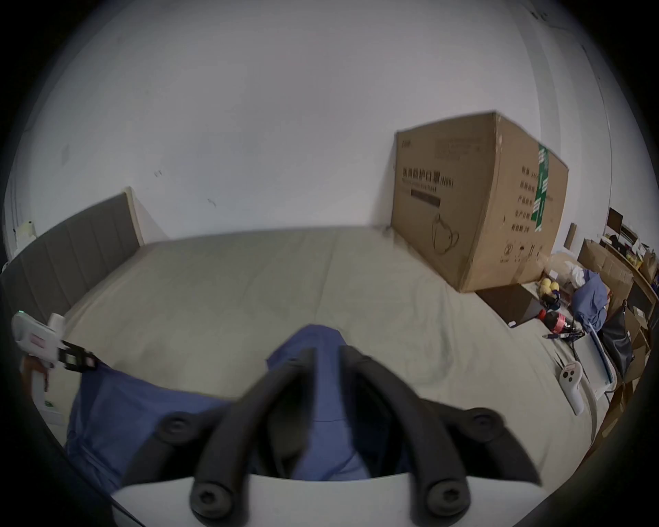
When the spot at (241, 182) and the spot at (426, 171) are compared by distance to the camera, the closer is the spot at (426, 171).
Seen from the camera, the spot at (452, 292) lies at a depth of 47.3 centimeters.
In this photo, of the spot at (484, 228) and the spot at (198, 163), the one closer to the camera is the spot at (484, 228).
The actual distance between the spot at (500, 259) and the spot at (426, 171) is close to 39.6 centimeters.
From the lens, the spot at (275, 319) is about 39.5 centimeters away.
